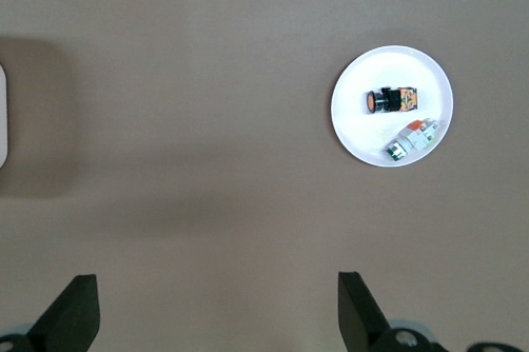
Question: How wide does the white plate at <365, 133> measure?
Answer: 0.184 meters

